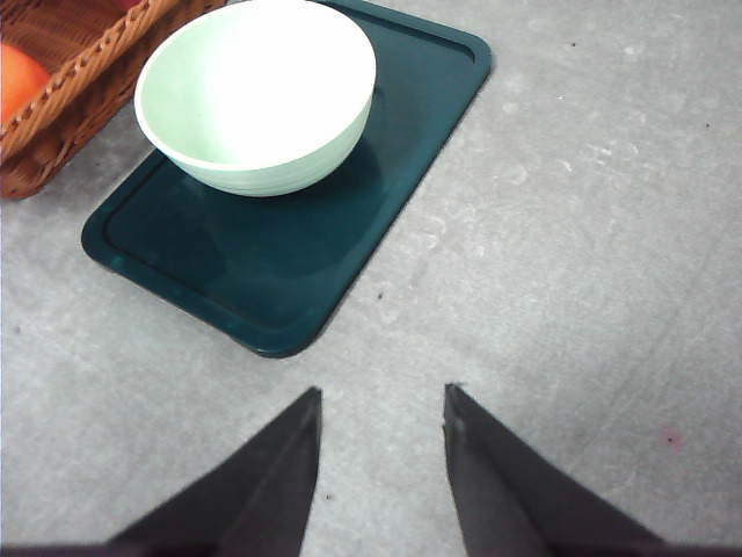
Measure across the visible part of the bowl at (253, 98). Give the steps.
True size ≈ 12.7 cm
Edge pixels: (135, 98), (371, 98)
Apparent size = 371 - 135 = 236 px
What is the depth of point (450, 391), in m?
0.12
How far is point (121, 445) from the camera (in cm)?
26.3
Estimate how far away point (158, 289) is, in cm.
29.4
